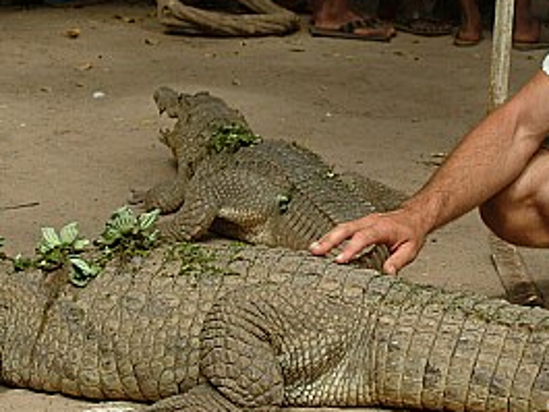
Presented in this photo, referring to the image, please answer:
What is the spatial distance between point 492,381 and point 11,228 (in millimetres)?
2360

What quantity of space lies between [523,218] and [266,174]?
1461 mm

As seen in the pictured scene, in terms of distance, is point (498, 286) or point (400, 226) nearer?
point (400, 226)

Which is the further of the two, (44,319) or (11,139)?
(11,139)

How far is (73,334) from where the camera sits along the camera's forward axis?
3972 millimetres

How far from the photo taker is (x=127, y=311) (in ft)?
12.9

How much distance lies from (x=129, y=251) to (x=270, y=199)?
1168 millimetres

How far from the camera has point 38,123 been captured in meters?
7.03

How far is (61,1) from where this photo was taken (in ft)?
34.2

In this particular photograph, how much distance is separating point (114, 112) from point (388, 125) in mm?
1339

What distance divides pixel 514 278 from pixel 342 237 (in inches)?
49.1

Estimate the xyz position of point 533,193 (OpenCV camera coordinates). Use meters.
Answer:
(0.72, -0.03, 4.07)

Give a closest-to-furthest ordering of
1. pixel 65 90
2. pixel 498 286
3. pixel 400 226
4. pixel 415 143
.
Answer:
pixel 400 226
pixel 498 286
pixel 415 143
pixel 65 90

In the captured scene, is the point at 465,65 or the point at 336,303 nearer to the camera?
the point at 336,303

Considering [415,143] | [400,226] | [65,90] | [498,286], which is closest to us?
[400,226]

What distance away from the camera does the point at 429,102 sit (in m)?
7.34

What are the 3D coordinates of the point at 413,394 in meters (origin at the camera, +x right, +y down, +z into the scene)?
(0.35, 0.47, 3.68)

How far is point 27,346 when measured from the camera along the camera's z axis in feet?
13.1

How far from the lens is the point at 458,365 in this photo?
363 centimetres

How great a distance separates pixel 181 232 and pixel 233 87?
8.45 feet

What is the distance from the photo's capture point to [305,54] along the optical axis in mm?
8592

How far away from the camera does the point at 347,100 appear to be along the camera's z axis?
7377 mm

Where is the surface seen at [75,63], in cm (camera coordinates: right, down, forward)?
(-111, -80, 835)
